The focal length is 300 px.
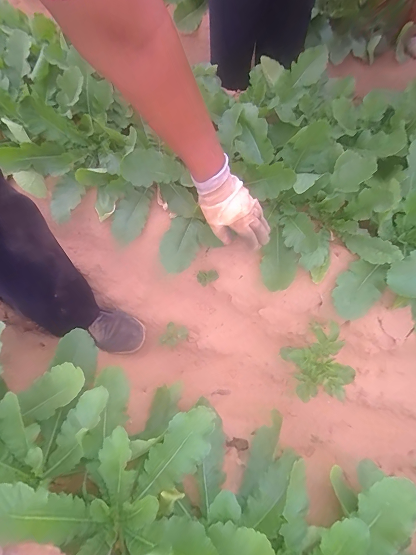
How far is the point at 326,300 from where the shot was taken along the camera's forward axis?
0.619 m

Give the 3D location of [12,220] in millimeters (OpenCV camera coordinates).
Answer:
(-307, -90, 479)

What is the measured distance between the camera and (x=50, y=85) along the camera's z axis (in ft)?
2.361

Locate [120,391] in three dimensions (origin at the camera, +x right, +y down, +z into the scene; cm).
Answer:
(-15.3, 19.8, 53.1)

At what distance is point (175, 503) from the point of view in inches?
19.48

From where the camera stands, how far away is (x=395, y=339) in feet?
2.011

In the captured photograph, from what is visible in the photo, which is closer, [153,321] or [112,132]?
[112,132]

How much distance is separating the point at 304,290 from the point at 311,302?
30 mm

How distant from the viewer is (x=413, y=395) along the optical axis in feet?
2.152

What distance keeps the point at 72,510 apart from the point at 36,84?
861 mm

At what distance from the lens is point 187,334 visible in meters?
0.714

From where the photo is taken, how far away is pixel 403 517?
1.450ft

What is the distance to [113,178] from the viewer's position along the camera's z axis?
67.2cm

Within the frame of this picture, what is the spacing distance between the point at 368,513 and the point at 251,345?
0.360 m

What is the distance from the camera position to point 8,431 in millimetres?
482

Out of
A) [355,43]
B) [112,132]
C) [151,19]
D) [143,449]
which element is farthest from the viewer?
[355,43]

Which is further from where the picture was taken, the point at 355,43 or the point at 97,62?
the point at 355,43

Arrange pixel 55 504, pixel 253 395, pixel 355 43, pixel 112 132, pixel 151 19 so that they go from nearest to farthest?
pixel 151 19, pixel 55 504, pixel 112 132, pixel 253 395, pixel 355 43

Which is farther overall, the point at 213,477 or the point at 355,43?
the point at 355,43

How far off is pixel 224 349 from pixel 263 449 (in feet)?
0.828

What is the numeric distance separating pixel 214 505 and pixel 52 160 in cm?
72.7

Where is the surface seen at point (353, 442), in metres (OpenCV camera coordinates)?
(0.314, 0.358, 0.660)

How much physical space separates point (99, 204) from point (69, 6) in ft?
1.470
